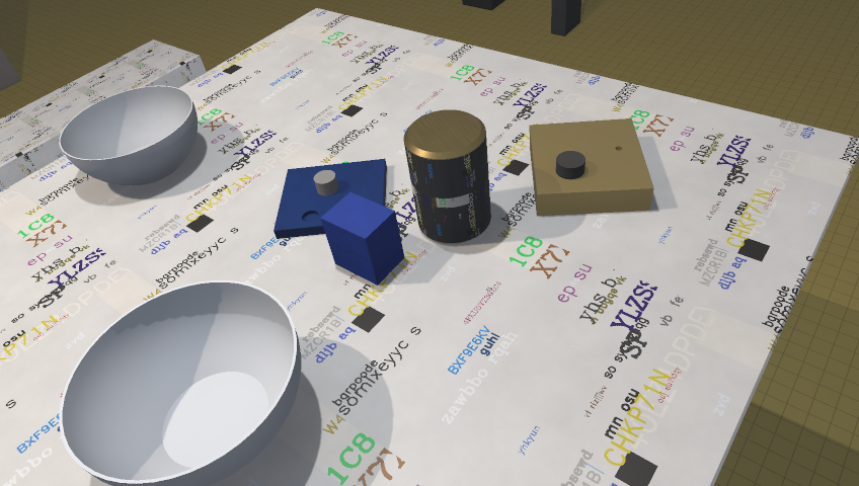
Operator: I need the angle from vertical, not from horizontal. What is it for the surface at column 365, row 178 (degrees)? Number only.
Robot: 90
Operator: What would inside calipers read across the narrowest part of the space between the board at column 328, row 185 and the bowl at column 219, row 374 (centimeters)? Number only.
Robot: 13.4
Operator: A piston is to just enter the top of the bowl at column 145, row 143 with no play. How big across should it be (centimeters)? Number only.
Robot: 15.1
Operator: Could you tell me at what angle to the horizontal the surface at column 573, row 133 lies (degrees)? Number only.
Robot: 0
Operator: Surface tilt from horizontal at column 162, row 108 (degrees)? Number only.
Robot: 67
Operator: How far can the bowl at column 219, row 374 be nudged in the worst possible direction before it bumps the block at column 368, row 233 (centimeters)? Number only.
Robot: 9.4
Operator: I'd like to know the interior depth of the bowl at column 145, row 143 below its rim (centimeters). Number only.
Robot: 6.1
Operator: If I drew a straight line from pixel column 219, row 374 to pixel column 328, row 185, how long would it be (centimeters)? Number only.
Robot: 22.8
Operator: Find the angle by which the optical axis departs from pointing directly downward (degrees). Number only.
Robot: 46
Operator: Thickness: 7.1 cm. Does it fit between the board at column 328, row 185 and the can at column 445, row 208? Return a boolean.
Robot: false
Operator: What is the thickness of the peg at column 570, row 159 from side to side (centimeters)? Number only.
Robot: 2.8
